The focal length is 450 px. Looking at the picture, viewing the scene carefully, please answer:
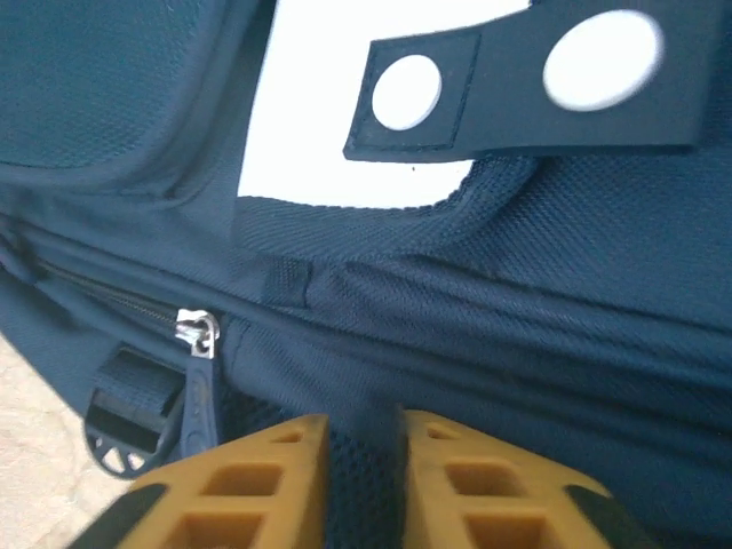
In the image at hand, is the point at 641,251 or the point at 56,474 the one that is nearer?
the point at 641,251

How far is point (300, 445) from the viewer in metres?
0.076

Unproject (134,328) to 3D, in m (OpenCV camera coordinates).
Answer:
(-0.065, 0.016, 0.128)

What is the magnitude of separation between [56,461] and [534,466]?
20.1cm

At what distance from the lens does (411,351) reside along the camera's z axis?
0.295 ft

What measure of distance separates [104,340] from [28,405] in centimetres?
10.6

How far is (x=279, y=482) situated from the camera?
67 millimetres

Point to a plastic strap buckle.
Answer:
(120, 418)

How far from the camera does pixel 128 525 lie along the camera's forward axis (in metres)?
0.055

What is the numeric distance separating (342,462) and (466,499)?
0.128ft

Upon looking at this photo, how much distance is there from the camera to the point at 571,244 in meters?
0.070

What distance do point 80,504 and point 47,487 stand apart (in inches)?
0.81

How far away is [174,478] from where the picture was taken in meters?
0.065

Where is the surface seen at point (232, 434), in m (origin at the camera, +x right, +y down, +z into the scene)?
(-0.031, 0.039, 0.107)

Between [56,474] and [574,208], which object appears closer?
[574,208]

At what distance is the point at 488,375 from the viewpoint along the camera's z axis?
8.3 cm

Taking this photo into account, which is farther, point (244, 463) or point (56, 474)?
point (56, 474)

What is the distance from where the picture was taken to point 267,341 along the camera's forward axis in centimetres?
10.2

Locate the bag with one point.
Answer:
[515,297]
